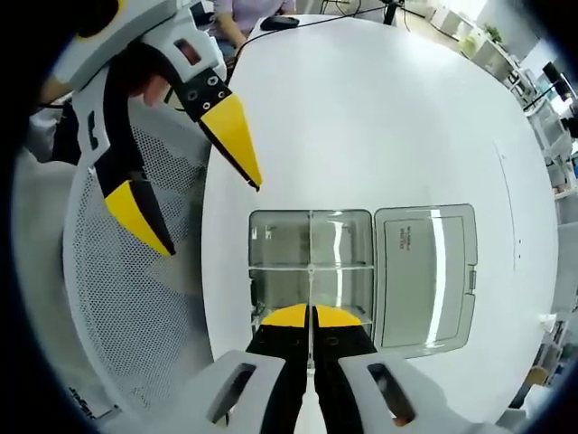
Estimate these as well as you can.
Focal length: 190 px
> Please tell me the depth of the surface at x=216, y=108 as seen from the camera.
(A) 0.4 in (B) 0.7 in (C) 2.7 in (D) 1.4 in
(C)
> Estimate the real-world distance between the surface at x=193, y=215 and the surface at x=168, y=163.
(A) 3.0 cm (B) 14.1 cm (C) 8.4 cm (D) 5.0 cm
(C)
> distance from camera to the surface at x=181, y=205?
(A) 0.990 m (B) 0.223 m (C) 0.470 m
(B)
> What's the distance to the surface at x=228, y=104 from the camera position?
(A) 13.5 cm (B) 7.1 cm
(B)
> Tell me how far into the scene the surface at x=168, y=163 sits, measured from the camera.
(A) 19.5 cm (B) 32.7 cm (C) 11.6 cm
(A)
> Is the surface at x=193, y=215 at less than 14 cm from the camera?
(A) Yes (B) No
(B)
